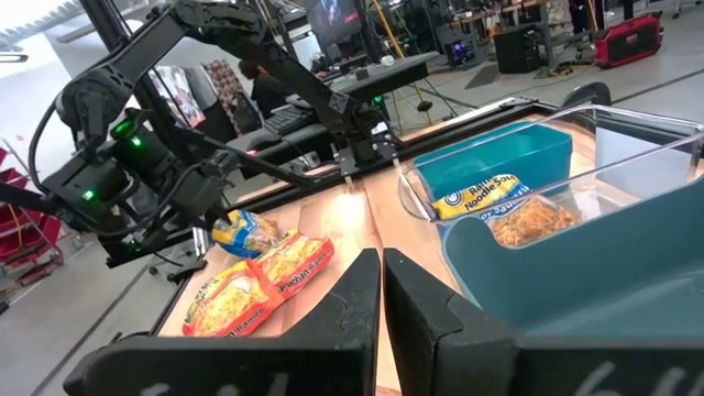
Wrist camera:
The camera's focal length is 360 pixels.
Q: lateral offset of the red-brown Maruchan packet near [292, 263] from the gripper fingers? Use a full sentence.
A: To be in line with the red-brown Maruchan packet near [292, 263], the fingertips should slide 8.5 centimetres left.
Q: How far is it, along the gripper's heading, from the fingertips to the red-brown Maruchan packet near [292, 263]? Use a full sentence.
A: In the pointing direction, the distance still to close between the jaws and the red-brown Maruchan packet near [292, 263] is 30.6 centimetres.
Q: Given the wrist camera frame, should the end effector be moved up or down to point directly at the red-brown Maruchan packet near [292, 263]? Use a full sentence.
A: The gripper, to aim squarely at the red-brown Maruchan packet near [292, 263], must move in the image down.
